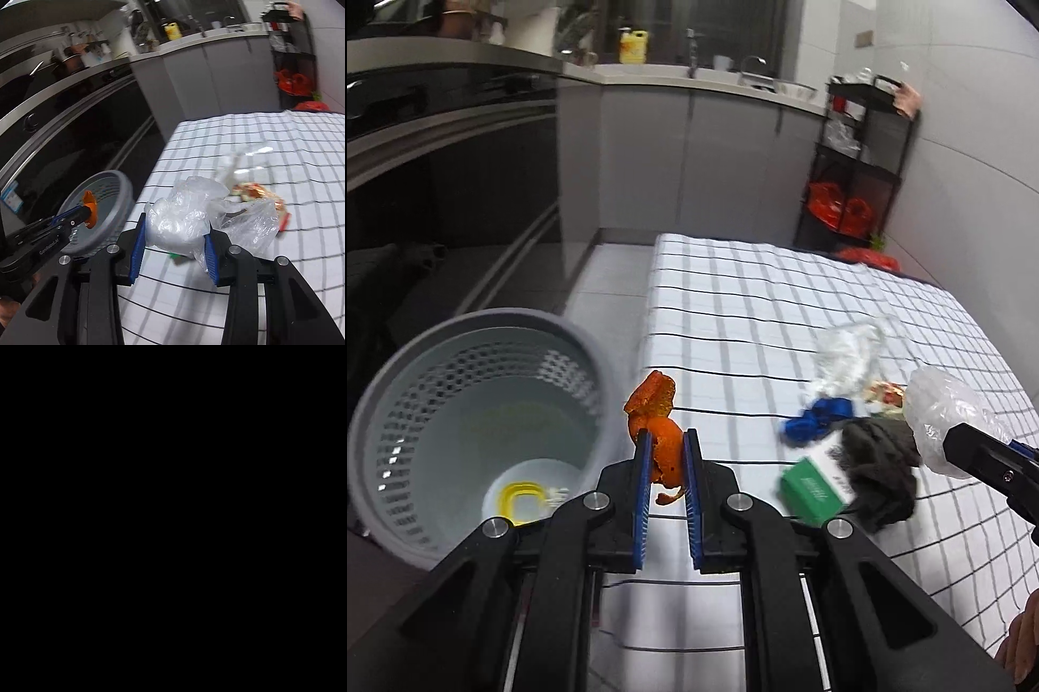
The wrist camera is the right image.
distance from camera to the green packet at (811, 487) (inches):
8.1
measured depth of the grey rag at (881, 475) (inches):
7.4
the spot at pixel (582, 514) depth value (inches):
2.8
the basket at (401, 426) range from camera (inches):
9.2
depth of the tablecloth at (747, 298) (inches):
16.4
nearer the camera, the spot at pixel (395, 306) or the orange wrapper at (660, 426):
orange wrapper at (660, 426)
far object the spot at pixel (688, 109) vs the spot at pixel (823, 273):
spot at pixel (688, 109)
